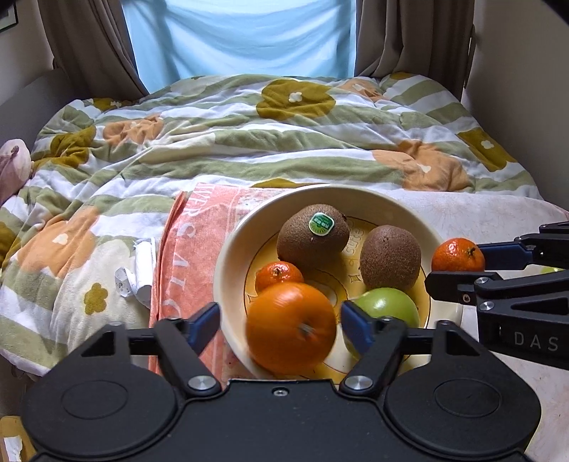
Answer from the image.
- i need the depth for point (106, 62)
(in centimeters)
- The camera is 84.3 centimeters from point (106, 62).
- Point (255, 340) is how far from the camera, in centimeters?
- Around 15.2 centimeters.
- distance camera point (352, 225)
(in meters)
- I'd estimate 0.255 meters.
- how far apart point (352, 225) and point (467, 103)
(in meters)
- I'd say 1.390 meters.
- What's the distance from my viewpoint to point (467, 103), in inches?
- Its depth is about 39.0 inches.
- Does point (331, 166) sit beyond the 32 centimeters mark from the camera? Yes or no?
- yes
